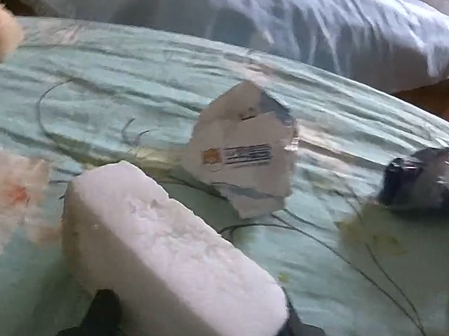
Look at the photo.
In the image, is the white paper wrapper up or down from the white foam block at (200,306)?
Answer: Up
Is the white paper wrapper too wide to fit in a gripper that opens to 4 centimetres?
Answer: Yes
which direction in depth does the white paper wrapper travel to get to the white foam block at (200,306): farther from the camera or closer to it?
Answer: Closer
